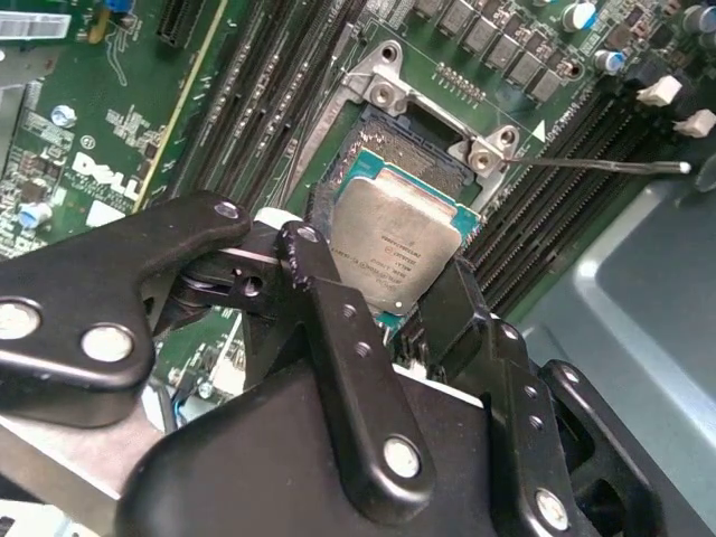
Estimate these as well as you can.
(1) Report the depth value at the thin lever located at <604, 167>.
Solution: 5.0 in
(2) am i right that the surface at <514, 337> is further from camera than the chip located at <403, 239>
Solution: no
(3) Which of these is closer to the viewer: the surface at <18, 462> or the surface at <339, 163>?
Solution: the surface at <18, 462>
(4) Compute the depth of the surface at <640, 488> in camera coordinates.
Solution: 3.4 in
